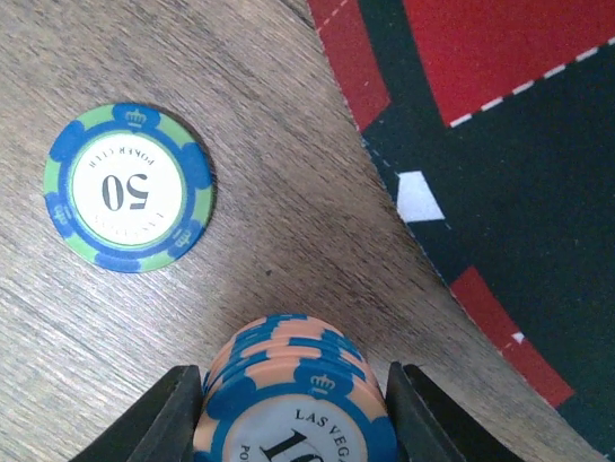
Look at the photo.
What's the range from the camera to the spot at x=99, y=138, in centimetres? 9.9 centimeters.
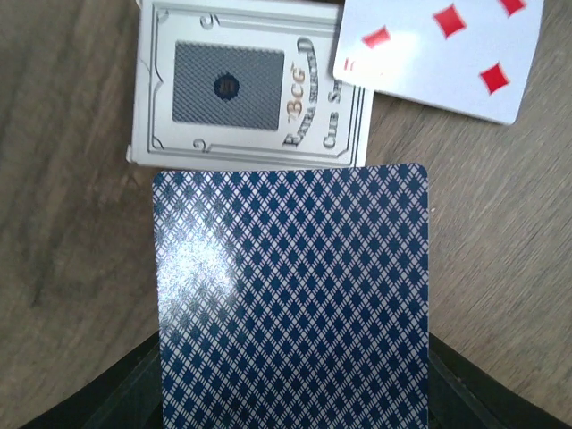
What's the range from the camera to the spot at x=314, y=372, in centimetres? 6.5 centimeters.
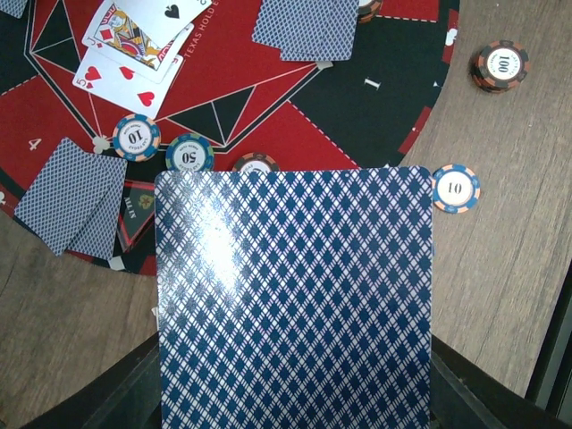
What's the range from the camera to the spot at x=141, y=251, in centimetres? 29.7 centimeters.
